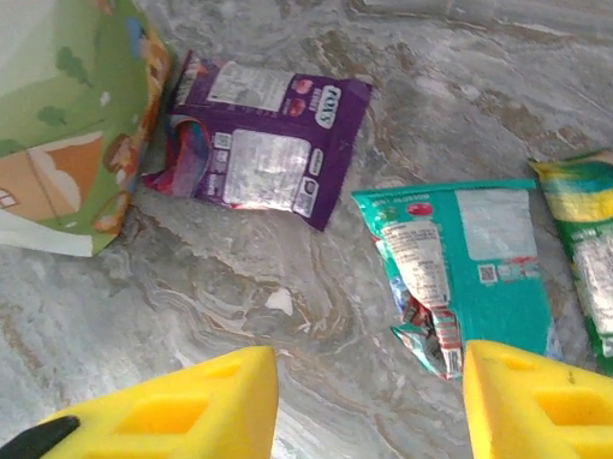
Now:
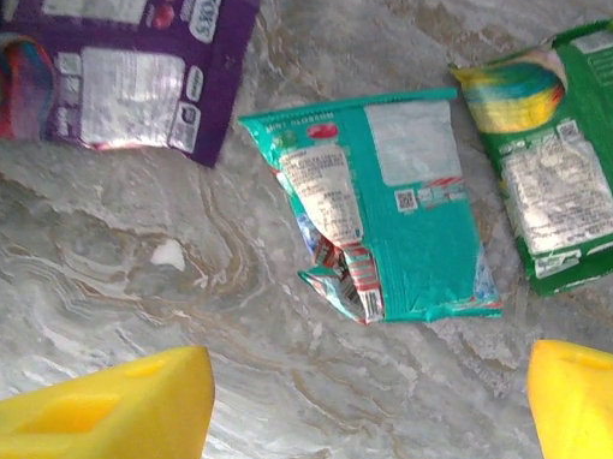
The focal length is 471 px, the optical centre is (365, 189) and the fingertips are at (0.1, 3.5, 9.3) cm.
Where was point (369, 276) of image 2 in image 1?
[453, 336]
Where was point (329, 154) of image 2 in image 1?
[425, 229]
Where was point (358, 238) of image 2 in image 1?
[445, 302]
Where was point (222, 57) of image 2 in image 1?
[338, 141]
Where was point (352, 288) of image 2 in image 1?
[436, 346]
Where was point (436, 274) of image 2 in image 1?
[511, 341]
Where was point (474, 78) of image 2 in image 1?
[551, 172]
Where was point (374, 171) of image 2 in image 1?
[461, 246]
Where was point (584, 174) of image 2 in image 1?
out of view
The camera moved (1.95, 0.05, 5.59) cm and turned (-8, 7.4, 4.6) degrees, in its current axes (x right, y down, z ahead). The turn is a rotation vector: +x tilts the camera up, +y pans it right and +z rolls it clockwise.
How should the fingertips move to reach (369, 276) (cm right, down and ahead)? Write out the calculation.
Same point in image 1: (453, 336)
Lens distortion: small
With the camera's turn undone = (453, 336) rotated by (8, -7.4, -4.6) degrees = (398, 260)
Parallax in x = 398 - 369 = 29 px
Pixels from centre = 398 - 365 = 33 px
Depth = (focal length * move right - pixels from centre * move ahead) / parallax = (471 * 1.95 - 33 * 5.59) / 29 = (918.45 - 184.47) / 29 = 733.98 / 29 = 25.3 cm
Right of the camera = (x - centre x) * depth / focal length = (369 - 365) * 25.3 / 471 = 0.2 cm
Down from the camera = (y - centre y) * depth / focal length = (276 - 189) * 25.3 / 471 = 4.7 cm
From the fingertips = (right, down, depth) - fingertips = (0.2, 4.7, 25.3) - (0.1, 3.5, 9.3) = (0.1, 1.2, 16.0) cm
Between the fingers? no
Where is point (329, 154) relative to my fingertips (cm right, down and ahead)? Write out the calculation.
Same point in image 1: (425, 229)
Lens distortion: small
With the camera's turn undone = (425, 229) rotated by (8, -7.4, -4.6) degrees = (364, 161)
Parallax in x = 364 - 329 = 35 px
Pixels from centre = 364 - 365 = -1 px
Depth = (focal length * move right - pixels from centre * move ahead) / parallax = (471 * 1.95 - (-1) * 5.59) / 35 = (918.45 - (-5.59)) / 35 = 924.04 / 35 = 26.4 cm
Right of the camera = (x - centre x) * depth / focal length = (329 - 365) * 26.4 / 471 = -2.0 cm
Down from the camera = (y - centre y) * depth / focal length = (154 - 189) * 26.4 / 471 = -2.0 cm
From the fingertips = (right, down, depth) - fingertips = (-2.0, -2.0, 26.4) - (0.1, 3.5, 9.3) = (-2.1, -5.5, 17.1) cm
Between the fingers? no
